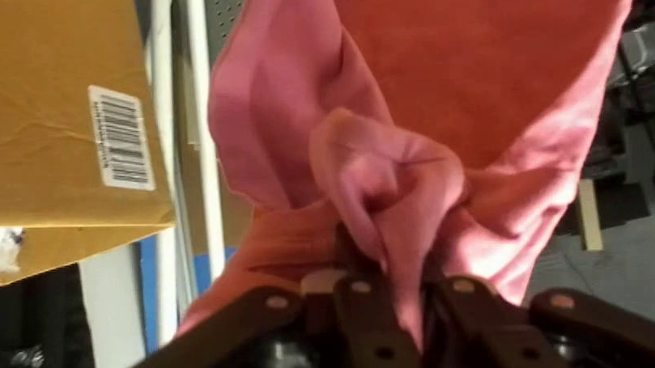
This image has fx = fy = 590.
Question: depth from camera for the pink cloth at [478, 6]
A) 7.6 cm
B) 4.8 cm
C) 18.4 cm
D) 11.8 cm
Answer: C)

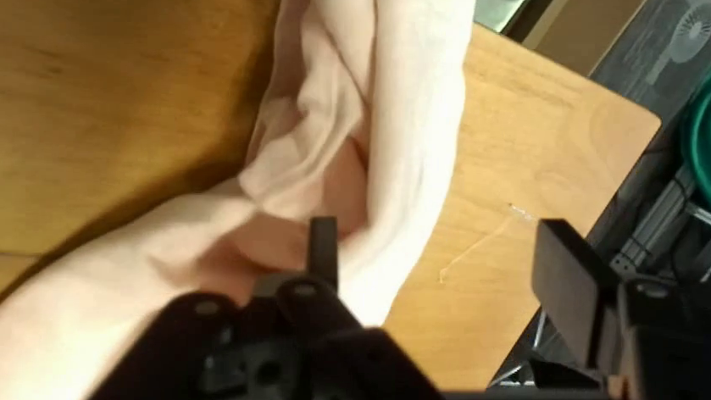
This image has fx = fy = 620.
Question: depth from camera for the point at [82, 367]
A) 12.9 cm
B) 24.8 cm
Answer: B)

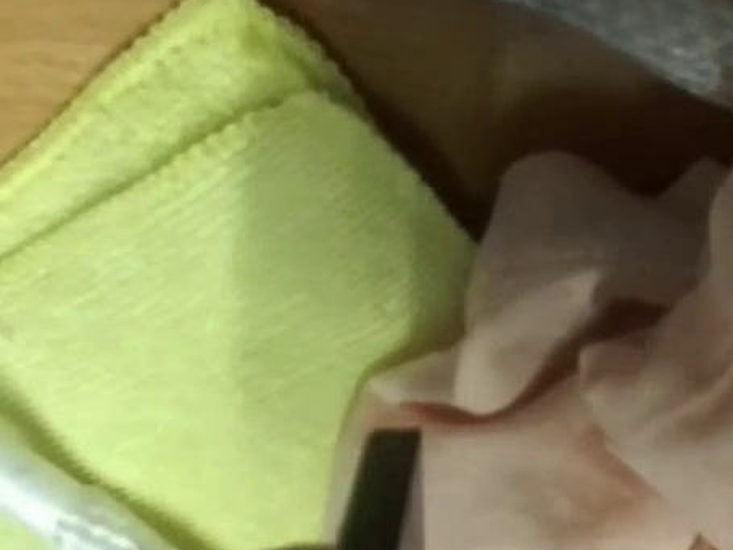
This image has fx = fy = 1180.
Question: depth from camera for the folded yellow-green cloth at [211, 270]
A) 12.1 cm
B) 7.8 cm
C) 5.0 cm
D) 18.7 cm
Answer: D)

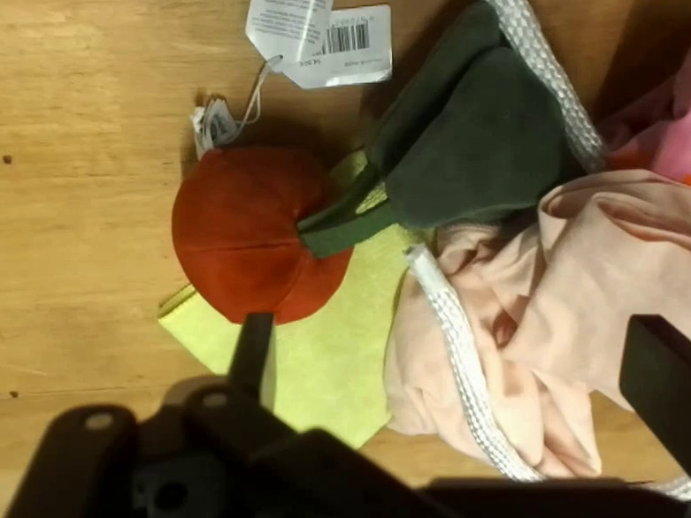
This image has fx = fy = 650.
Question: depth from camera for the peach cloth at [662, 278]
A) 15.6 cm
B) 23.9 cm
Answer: B)

